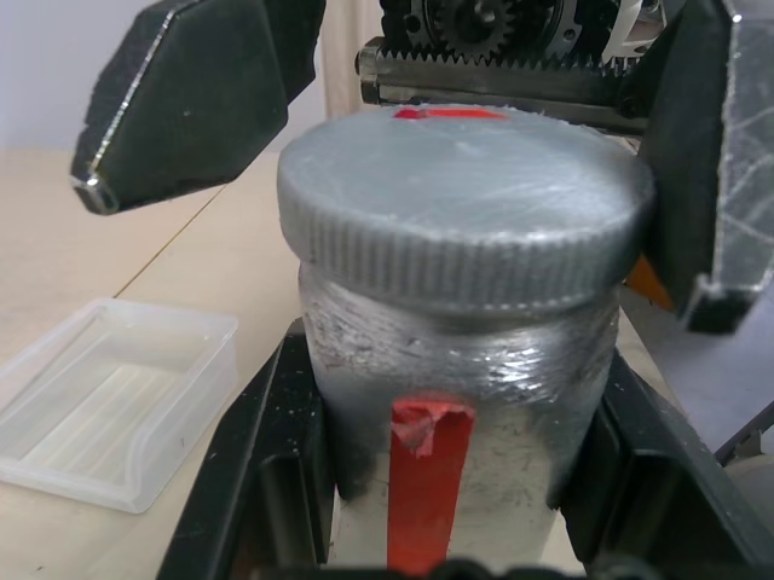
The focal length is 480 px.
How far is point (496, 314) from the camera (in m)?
0.051
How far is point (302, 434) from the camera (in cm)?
6.1
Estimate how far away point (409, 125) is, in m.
0.068
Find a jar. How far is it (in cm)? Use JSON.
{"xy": [492, 329], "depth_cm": 5.3}
